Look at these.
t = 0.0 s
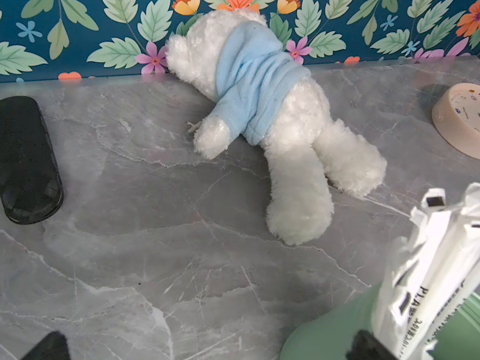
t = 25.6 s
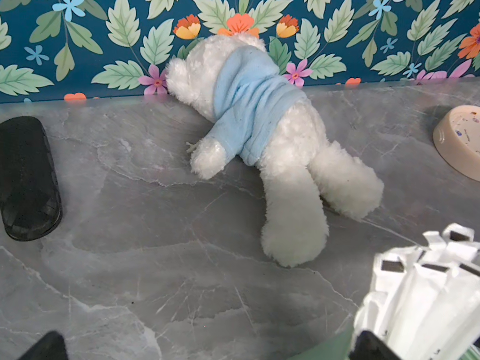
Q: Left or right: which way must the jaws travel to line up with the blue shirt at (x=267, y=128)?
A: right
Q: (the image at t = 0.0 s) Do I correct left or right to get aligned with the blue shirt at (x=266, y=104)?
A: right
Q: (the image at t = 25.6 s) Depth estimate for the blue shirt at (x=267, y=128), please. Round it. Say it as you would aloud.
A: thirty-six centimetres
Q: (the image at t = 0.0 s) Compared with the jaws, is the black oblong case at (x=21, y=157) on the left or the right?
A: left
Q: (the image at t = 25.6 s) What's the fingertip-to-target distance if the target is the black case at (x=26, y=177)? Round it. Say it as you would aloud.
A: thirty-four centimetres
